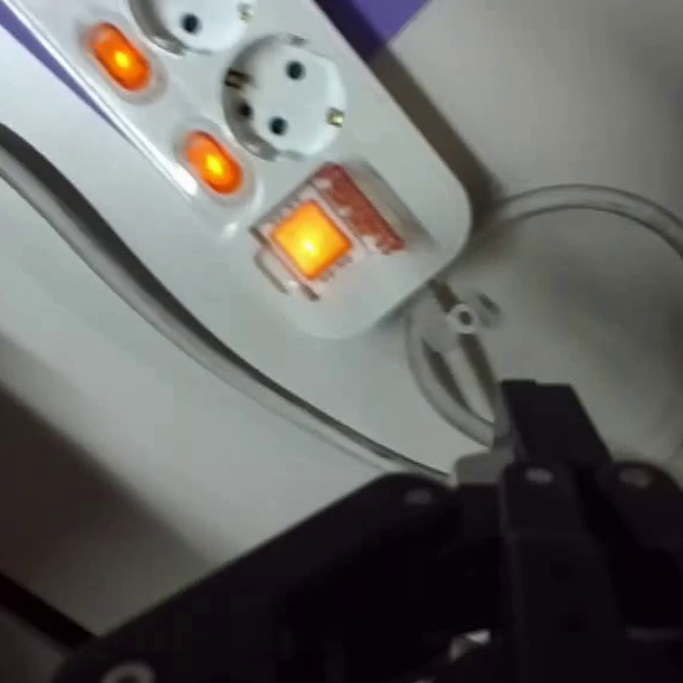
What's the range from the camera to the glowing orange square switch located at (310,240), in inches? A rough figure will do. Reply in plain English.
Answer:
The depth of the glowing orange square switch located at (310,240) is 11 inches.
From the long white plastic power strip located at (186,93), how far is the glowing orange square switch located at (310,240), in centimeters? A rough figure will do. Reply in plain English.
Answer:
The estimated distance from the glowing orange square switch located at (310,240) to the long white plastic power strip located at (186,93) is 6 centimeters.
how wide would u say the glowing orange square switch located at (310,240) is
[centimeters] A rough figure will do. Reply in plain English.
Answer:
The real width of the glowing orange square switch located at (310,240) is roughly 2 centimeters.
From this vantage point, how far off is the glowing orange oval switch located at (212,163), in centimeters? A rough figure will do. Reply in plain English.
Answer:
Measured from the camera, the glowing orange oval switch located at (212,163) is 28 centimeters away.
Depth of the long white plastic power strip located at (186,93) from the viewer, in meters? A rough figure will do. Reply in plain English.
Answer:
The camera is separated from the long white plastic power strip located at (186,93) by 0.27 meters.
